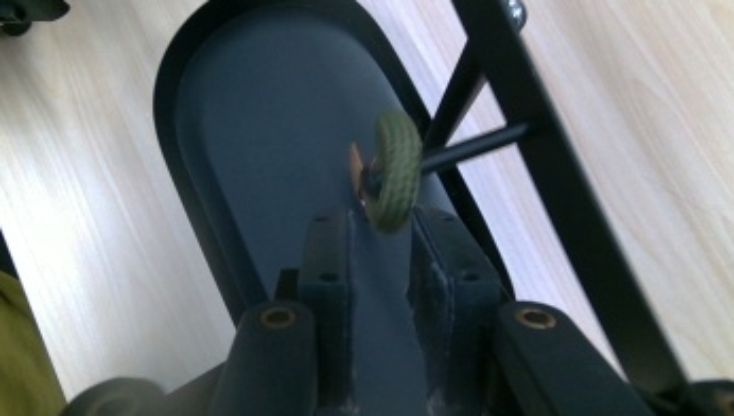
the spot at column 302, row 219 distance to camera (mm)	293
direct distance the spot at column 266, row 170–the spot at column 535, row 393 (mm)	260
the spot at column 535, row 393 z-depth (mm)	57
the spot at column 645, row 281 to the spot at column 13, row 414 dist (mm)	433
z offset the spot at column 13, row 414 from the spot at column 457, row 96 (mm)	131
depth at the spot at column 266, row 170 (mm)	298
